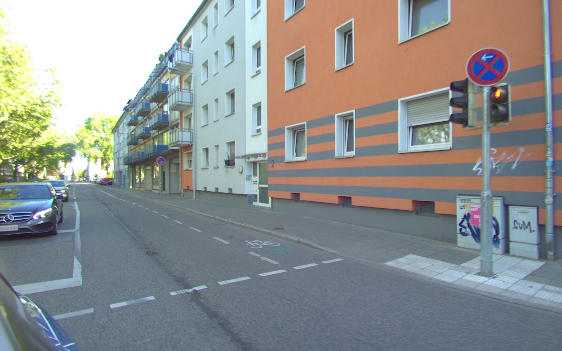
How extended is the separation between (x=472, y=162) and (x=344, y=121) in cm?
414

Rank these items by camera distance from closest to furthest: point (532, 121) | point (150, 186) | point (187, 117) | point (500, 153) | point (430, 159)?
point (532, 121) < point (500, 153) < point (430, 159) < point (187, 117) < point (150, 186)

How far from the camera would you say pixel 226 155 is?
16.4 m

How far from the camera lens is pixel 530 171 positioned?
5.37m

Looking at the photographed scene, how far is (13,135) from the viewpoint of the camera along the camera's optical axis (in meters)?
52.0

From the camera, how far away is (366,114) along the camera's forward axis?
330 inches

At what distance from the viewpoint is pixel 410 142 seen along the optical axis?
768 cm

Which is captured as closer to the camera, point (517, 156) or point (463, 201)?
point (517, 156)

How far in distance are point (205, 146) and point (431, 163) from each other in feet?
48.2

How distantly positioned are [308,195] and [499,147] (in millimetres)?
5855

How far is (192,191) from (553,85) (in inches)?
789

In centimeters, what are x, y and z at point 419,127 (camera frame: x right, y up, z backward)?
(386, 122, -790)

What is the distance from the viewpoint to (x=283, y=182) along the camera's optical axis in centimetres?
1172

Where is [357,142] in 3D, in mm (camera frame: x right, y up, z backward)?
(2677, 1034, -9703)

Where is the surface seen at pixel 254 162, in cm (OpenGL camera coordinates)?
(-108, 58, -1451)

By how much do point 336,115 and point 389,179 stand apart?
2.71 meters

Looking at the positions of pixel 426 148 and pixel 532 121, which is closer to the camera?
pixel 532 121

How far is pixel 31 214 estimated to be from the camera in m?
7.82

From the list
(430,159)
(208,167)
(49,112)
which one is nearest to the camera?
(430,159)

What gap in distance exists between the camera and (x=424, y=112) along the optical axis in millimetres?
7292

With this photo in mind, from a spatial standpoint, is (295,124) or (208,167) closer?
(295,124)

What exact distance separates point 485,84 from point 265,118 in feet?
30.4

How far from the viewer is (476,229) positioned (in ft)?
19.5
